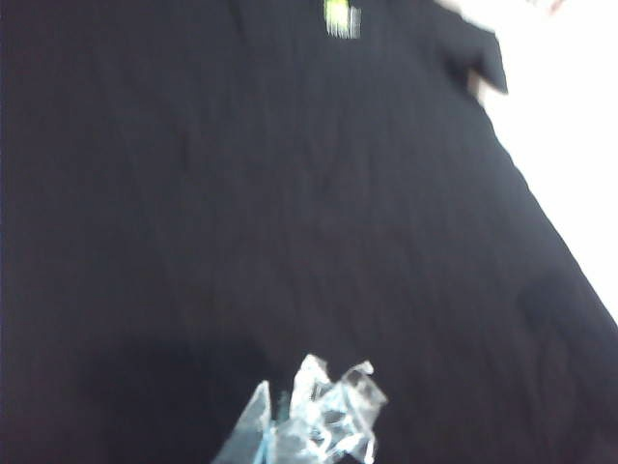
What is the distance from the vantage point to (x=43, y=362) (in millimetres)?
196

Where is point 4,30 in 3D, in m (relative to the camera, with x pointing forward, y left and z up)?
(0.279, 0.200, 0.130)

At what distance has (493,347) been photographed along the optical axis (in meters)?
0.32

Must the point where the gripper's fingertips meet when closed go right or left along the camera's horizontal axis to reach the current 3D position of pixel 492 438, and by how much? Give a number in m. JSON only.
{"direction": "right", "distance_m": 0.120}

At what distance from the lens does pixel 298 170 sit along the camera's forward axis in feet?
1.06

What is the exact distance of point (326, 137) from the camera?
1.161ft

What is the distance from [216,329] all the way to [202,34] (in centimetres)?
24.4

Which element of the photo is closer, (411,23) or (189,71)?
(189,71)

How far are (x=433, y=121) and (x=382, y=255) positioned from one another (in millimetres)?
184

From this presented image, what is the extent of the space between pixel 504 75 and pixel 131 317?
1.692 ft

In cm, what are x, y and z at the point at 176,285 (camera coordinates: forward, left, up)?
(24.0, 7.7, -2.9)

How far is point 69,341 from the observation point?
205mm

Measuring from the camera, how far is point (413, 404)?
264mm

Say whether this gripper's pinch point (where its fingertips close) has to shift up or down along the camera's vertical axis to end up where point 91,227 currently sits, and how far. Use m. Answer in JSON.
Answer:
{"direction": "up", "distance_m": 0.041}

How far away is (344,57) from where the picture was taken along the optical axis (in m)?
0.42

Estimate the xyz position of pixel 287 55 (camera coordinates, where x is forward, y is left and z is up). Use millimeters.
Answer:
(385, 26, 155)

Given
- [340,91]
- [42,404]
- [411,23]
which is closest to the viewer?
[42,404]

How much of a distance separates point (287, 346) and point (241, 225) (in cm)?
8.1

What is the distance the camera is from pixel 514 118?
50.2 cm

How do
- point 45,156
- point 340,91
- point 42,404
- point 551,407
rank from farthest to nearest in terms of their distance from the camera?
point 340,91
point 551,407
point 45,156
point 42,404

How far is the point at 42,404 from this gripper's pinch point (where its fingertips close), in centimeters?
14.8

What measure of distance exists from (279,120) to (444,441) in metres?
0.25

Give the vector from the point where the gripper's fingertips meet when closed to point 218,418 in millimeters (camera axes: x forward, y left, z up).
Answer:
(120, 39, -52)

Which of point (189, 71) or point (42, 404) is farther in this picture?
point (189, 71)

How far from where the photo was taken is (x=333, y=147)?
13.85 inches

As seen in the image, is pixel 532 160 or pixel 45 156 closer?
pixel 45 156

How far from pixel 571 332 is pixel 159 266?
32.2 cm
